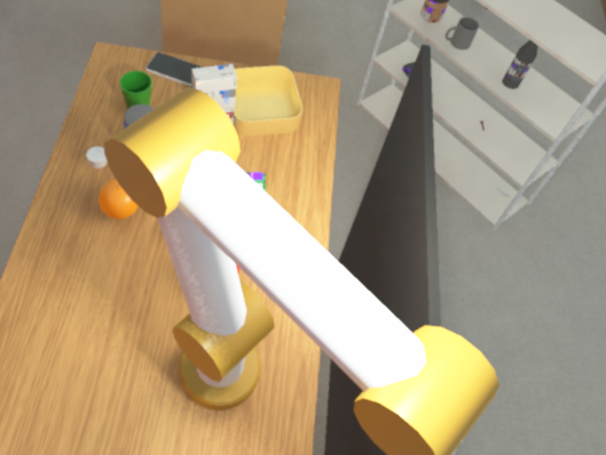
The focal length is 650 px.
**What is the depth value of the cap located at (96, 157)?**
1.36 m.

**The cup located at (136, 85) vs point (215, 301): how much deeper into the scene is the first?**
0.53 m.

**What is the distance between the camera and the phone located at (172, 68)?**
1.55 m.

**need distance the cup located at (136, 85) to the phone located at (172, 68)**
0.15 m.

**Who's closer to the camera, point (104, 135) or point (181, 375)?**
Point (181, 375).

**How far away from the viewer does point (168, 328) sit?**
1.20 m.

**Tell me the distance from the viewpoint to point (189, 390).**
1.11 m.

